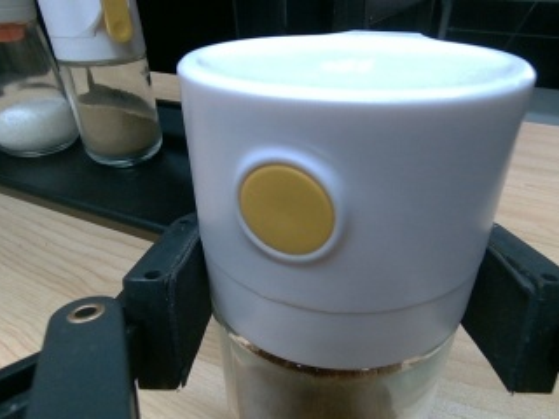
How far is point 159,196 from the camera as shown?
0.869 feet

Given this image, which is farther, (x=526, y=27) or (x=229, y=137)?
(x=526, y=27)

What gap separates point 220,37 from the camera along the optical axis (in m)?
1.39

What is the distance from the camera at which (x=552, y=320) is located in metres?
0.06

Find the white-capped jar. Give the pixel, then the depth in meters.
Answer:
(357, 201), 0.042 meters

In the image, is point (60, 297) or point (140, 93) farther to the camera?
point (140, 93)

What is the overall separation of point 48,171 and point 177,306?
0.28 metres

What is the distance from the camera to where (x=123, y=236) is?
244 mm

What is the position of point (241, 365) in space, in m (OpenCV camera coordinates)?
(-0.007, 0.029, 0.071)

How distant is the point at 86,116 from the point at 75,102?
11 mm

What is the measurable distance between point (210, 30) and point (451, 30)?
3.219 feet

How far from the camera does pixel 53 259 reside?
22.7 cm

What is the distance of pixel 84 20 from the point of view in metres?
0.24

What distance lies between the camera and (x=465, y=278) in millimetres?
59

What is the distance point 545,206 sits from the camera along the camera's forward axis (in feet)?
0.86

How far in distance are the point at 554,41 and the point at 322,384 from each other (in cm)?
186.8

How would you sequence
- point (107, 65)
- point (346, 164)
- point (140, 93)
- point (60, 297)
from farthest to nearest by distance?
point (140, 93)
point (107, 65)
point (60, 297)
point (346, 164)

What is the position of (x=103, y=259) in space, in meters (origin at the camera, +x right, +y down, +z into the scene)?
(-0.102, 0.029, 0.225)
